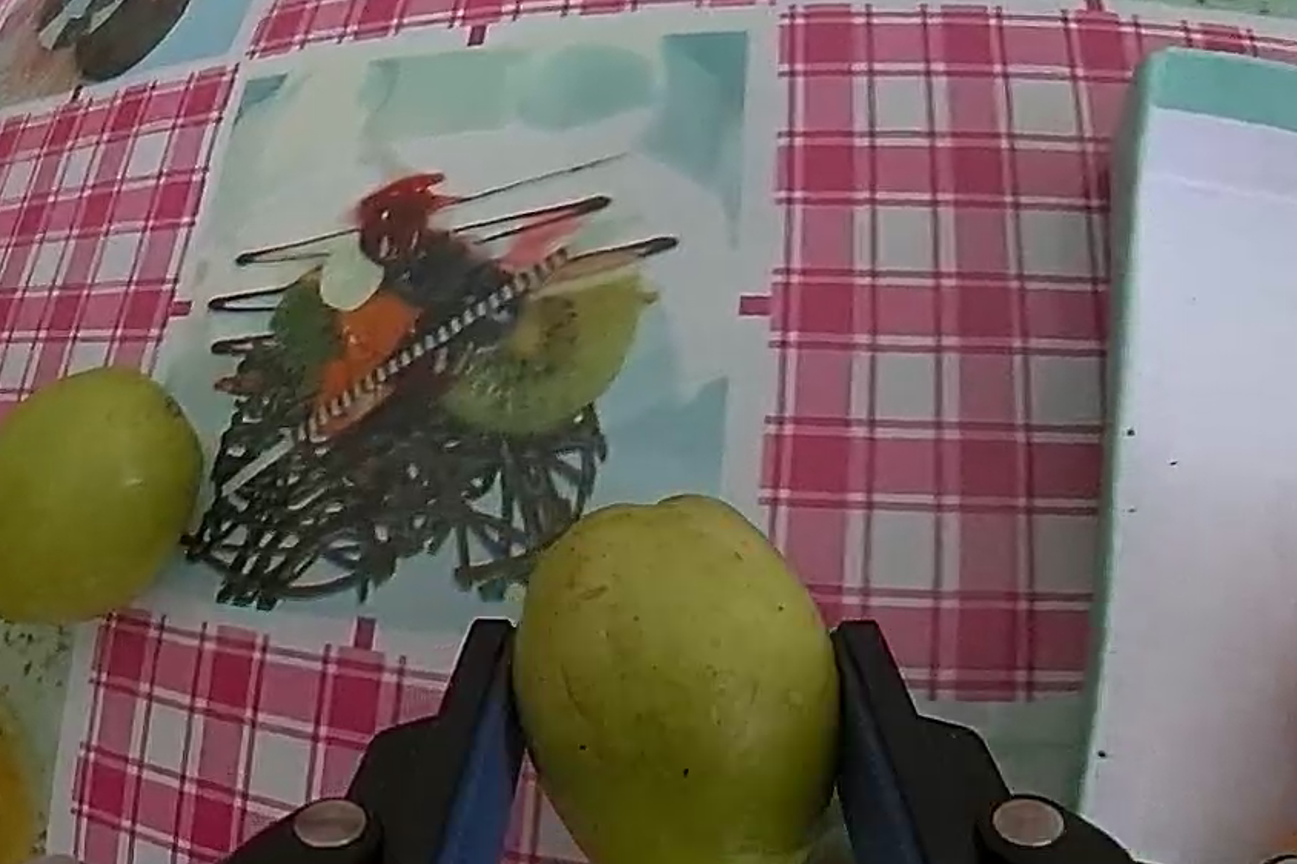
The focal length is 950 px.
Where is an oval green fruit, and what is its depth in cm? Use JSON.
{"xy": [680, 711], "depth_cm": 9.4}
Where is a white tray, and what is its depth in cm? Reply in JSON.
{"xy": [1210, 211], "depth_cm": 14.0}
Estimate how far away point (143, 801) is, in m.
0.141
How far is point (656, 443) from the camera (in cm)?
15.0
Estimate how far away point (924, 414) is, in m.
0.143
